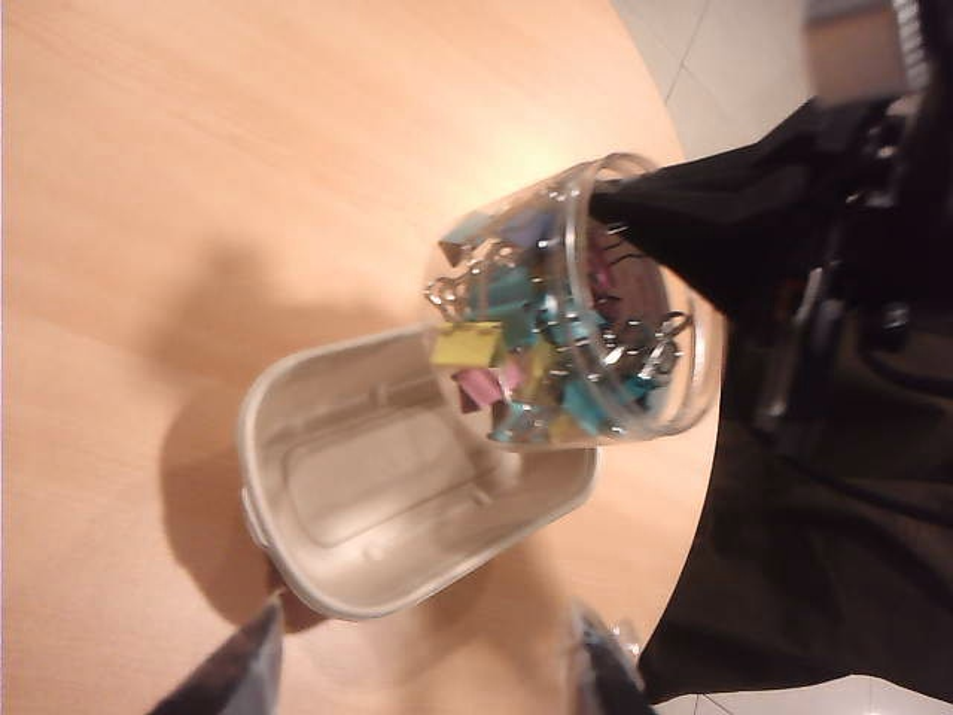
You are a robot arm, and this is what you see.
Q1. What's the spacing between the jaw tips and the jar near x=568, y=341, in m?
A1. 0.125 metres.

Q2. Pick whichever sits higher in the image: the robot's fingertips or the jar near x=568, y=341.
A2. The jar near x=568, y=341.

